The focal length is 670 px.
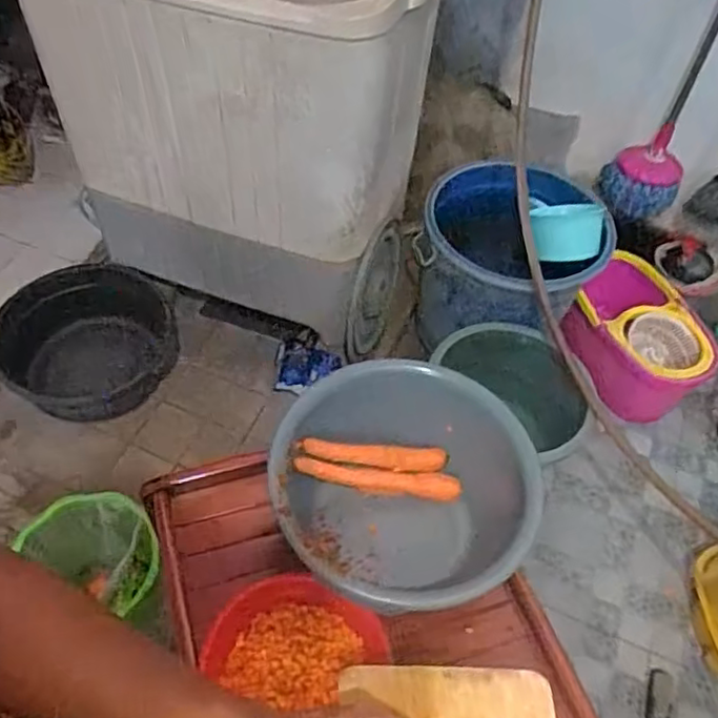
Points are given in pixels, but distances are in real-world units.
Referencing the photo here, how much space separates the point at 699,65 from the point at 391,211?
2.842ft

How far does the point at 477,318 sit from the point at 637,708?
856 mm

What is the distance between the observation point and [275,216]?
1371 mm

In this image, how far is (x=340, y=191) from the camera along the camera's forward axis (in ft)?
4.27

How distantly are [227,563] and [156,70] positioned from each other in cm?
89.0

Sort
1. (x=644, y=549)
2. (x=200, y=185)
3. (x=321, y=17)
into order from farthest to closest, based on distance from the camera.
(x=644, y=549)
(x=200, y=185)
(x=321, y=17)

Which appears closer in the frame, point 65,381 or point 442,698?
point 442,698

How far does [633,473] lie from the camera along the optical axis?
1644 mm

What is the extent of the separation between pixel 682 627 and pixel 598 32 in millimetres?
1459

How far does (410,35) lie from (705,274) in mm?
1170

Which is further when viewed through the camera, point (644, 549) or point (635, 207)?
point (635, 207)

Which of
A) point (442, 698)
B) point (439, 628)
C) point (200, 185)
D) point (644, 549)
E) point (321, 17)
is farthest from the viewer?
point (644, 549)

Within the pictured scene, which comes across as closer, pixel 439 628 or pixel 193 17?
pixel 439 628

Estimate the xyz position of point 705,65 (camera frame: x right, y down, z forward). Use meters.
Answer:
(0.835, -0.713, 1.653)

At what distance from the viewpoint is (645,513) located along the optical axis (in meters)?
1.59

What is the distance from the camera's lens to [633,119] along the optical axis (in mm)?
1793

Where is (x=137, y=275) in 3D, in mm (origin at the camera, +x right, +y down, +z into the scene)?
(-582, -218, 1712)

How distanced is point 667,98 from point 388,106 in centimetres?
90.7

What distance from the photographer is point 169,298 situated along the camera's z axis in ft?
5.68

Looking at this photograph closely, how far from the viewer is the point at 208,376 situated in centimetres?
168.3

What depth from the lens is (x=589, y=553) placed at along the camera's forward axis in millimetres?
1496

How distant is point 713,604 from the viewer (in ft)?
4.44

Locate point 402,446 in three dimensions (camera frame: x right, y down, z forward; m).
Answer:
(0.053, 0.112, 0.873)
